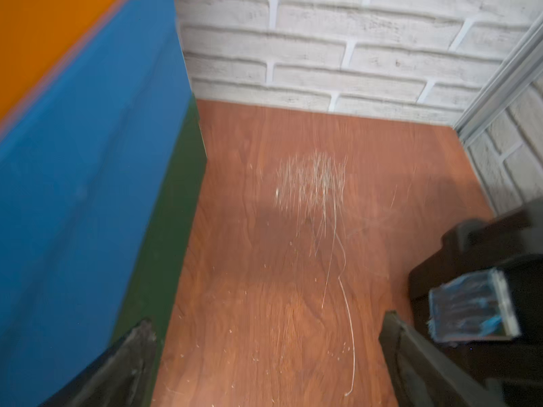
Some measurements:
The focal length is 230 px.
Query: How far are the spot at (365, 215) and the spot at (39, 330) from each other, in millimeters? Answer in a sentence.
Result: Going straight from the spot at (365, 215) to the spot at (39, 330) covers 345 mm.
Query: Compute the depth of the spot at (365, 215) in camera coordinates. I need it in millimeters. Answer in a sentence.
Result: Relative to the camera, the spot at (365, 215) sits at a depth of 343 mm.
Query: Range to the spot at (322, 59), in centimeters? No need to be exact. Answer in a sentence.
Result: Measured from the camera, the spot at (322, 59) is 42 cm away.
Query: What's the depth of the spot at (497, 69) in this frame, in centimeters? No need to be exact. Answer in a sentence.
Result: The estimated depth of the spot at (497, 69) from the camera is 40 cm.
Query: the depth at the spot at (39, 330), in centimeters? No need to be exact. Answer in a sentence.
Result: The spot at (39, 330) is at a depth of 10 cm.
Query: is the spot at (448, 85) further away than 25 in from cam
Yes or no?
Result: No.
